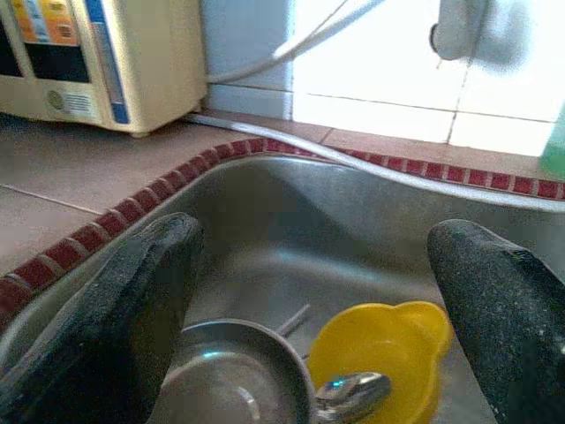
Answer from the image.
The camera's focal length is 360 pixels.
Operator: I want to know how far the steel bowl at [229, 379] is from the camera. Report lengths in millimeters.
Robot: Around 305 millimeters
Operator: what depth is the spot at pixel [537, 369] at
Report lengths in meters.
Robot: Around 0.061 meters
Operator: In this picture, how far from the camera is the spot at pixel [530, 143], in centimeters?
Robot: Around 36.8 centimeters
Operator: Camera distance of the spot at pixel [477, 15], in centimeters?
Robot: Around 32.7 centimeters
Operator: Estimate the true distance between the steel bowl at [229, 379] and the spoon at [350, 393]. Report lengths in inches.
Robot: Around 4.2 inches
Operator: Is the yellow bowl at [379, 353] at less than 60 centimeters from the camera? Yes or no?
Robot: Yes
